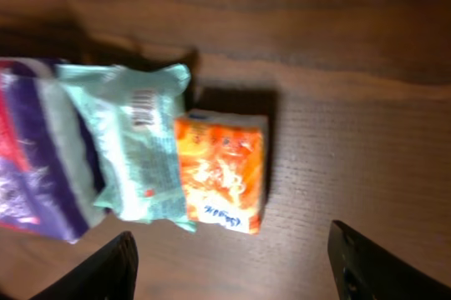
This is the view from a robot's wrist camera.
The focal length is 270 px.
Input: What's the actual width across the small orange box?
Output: 5.2cm
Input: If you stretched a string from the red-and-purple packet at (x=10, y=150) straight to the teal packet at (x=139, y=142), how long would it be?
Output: 8.0cm
